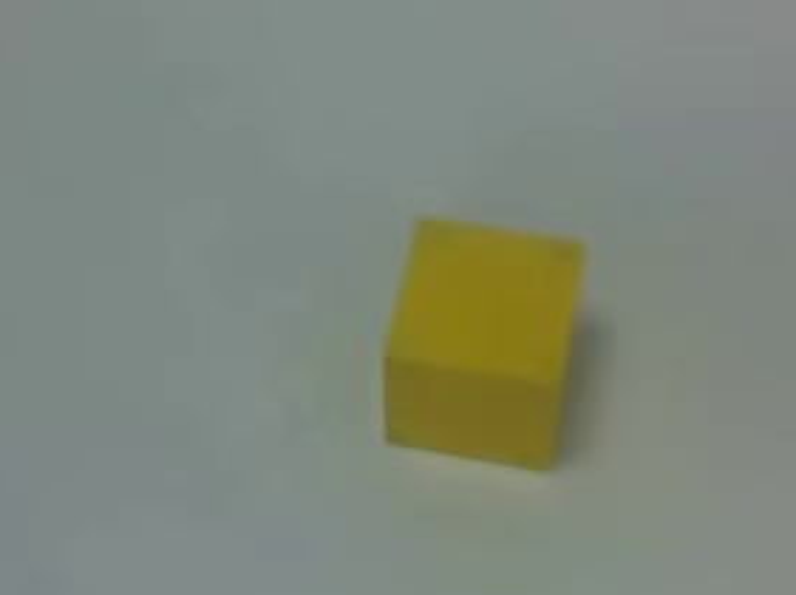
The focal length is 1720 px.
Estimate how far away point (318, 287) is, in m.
0.45
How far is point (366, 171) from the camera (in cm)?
47.0
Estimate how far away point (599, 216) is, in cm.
45.6
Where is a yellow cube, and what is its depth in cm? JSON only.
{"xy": [485, 318], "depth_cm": 39.2}
